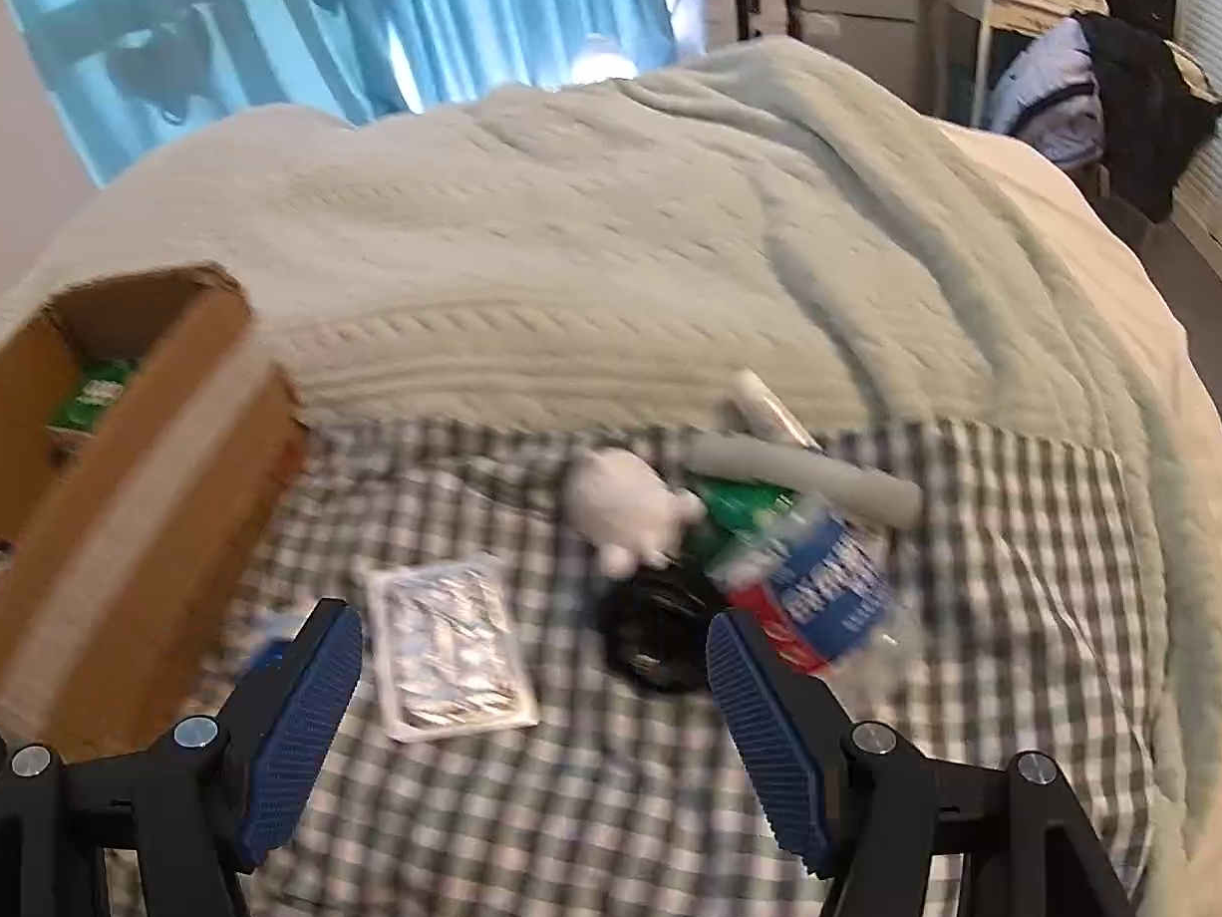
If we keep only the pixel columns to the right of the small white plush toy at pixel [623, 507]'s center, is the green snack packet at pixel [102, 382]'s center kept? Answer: no
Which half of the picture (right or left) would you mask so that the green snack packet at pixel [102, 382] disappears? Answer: left
